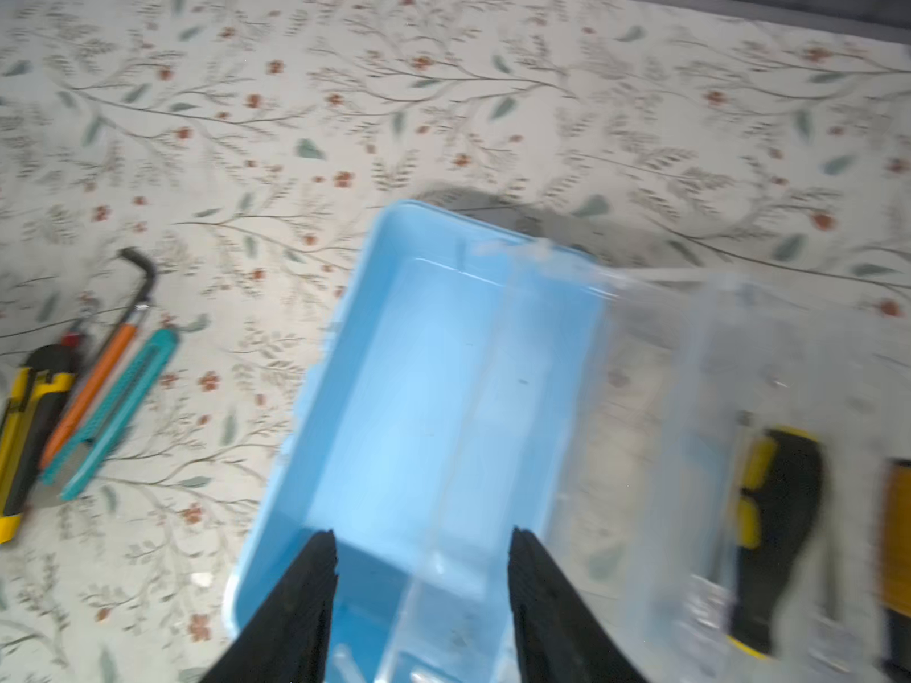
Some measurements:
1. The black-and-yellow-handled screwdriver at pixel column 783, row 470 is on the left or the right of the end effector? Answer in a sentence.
I'd say right.
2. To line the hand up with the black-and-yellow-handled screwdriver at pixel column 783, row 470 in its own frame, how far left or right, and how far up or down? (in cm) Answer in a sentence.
The alignment correction needed for the black-and-yellow-handled screwdriver at pixel column 783, row 470 in gripper coordinates is 14 cm right and 3 cm down.
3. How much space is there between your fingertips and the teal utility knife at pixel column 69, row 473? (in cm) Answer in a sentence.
The teal utility knife at pixel column 69, row 473 is 35 cm away.
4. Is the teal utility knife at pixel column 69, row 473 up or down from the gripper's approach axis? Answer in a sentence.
In the tool frame, pointing straight at the teal utility knife at pixel column 69, row 473 requires the gripper to move down.
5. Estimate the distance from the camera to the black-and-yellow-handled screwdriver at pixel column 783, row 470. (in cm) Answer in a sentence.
It's roughly 15 cm from the lens.
